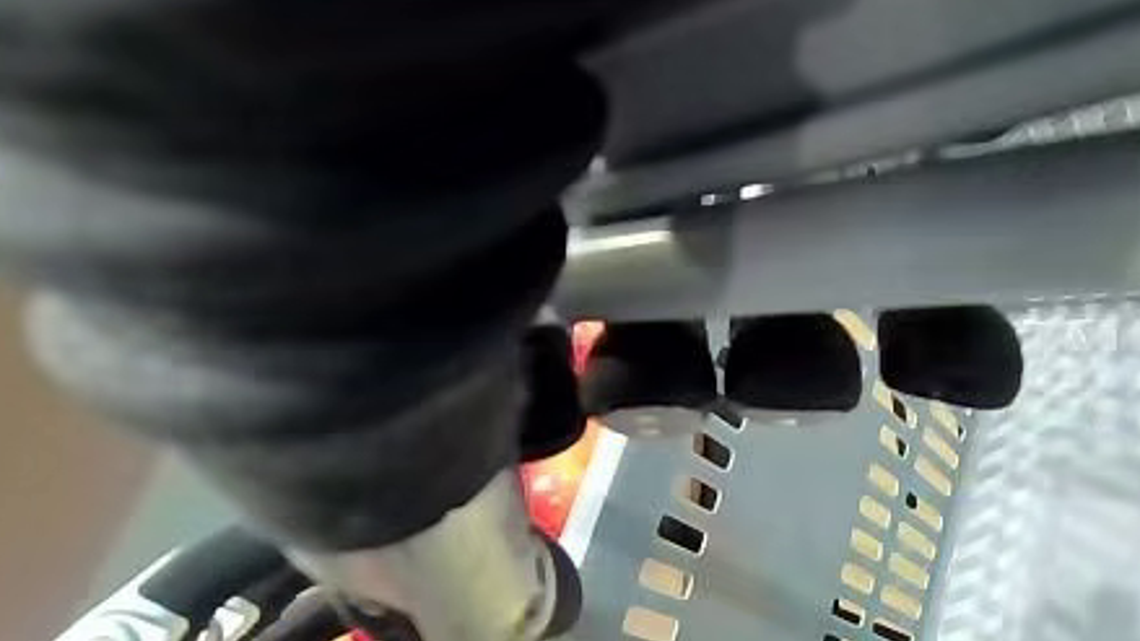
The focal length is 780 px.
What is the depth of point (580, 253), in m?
0.089
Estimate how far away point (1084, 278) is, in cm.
6.9
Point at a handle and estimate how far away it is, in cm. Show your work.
Pixel: (1008, 234)
Opposite edges: (1025, 151), (1040, 298)
Size in the image = sqrt((1040 - 1025)^2 + (298 - 151)^2) = 148 px
Real size: about 1.3 cm
Depth = focal length * real size / size in the image = 780 * 1.3 / 148 = 6.9 cm
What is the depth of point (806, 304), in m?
0.083
